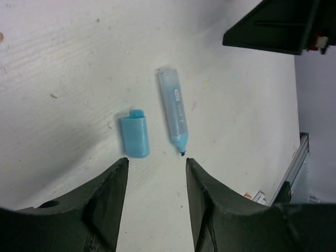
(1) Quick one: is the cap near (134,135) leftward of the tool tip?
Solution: yep
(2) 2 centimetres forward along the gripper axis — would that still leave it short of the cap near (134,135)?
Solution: yep
